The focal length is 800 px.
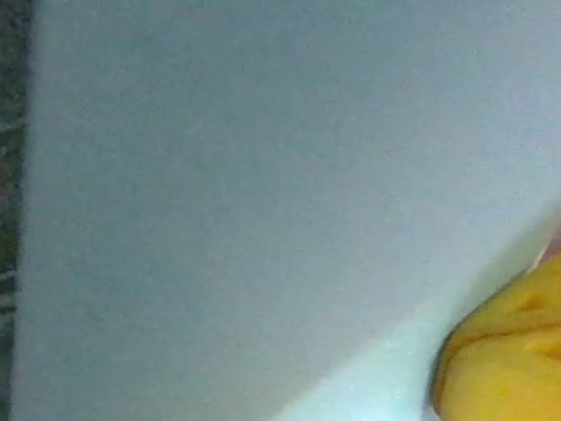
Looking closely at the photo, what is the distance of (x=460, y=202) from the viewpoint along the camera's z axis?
0.106 meters

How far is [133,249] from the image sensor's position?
0.209 feet

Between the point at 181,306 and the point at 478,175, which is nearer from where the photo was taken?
the point at 181,306

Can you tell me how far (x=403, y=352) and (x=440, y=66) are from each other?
0.125ft

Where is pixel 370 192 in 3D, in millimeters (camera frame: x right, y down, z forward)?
(10, -2, 89)

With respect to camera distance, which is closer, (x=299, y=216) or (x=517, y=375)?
(x=299, y=216)

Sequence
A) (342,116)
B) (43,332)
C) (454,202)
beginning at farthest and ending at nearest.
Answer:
(454,202) → (342,116) → (43,332)

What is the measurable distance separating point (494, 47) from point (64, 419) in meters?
0.069

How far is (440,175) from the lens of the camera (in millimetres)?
100

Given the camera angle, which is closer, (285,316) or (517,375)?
(285,316)

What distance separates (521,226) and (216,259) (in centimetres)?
6.9

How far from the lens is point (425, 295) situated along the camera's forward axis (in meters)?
0.107

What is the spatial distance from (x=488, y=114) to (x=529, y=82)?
1.2cm

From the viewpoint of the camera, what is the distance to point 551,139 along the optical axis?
0.411ft

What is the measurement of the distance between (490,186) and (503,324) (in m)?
0.020

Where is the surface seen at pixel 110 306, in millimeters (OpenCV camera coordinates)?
(-14, 8, 64)

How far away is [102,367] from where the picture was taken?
65mm

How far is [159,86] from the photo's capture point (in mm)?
61

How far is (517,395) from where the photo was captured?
107 mm

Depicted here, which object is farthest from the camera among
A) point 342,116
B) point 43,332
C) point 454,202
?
point 454,202

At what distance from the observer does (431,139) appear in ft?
0.314

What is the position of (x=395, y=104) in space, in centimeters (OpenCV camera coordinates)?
(1.2, -1.1, 8.7)
